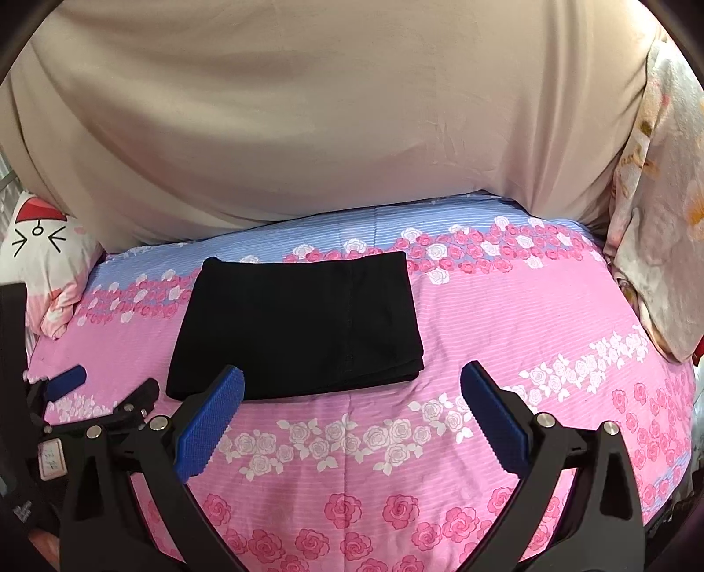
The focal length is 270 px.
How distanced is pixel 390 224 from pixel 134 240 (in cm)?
56.1

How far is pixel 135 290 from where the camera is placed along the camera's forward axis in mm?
465

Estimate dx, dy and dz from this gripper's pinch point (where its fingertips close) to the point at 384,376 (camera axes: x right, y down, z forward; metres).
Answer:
(0.040, 0.053, 0.152)

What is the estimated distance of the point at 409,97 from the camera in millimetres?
272

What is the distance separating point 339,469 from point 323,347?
14.2 cm

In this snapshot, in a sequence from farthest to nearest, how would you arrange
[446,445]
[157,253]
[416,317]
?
[157,253] → [416,317] → [446,445]

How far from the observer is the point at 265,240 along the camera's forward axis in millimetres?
482

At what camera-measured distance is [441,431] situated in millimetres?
240

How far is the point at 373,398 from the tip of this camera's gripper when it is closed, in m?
0.162

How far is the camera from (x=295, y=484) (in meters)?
0.220

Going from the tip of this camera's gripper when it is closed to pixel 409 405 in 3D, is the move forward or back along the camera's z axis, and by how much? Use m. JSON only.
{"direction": "forward", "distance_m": 0.133}

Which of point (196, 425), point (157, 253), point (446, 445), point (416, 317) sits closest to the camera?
point (196, 425)

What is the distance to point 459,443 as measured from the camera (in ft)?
0.754

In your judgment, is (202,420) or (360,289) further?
(360,289)

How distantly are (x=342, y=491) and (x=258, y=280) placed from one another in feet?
1.009

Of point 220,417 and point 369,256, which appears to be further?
point 369,256

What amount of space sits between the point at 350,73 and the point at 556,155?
1.172 ft

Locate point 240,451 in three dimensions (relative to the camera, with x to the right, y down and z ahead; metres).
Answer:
(-0.117, 0.173, 0.244)

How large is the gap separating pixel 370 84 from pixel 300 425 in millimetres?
408

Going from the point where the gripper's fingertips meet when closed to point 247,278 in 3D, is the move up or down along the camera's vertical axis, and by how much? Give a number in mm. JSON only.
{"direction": "up", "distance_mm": 61}

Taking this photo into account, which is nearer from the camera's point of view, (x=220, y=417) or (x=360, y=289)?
(x=220, y=417)

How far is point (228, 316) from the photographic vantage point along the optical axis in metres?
0.355

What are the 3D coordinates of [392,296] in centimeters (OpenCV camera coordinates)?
(6.0, 0.2, 35.1)

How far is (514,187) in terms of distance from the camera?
39.9 centimetres

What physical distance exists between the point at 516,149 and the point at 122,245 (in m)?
0.828

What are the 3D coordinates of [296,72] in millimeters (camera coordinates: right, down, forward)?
(-60, -267, 236)

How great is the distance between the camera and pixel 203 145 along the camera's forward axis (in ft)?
0.978
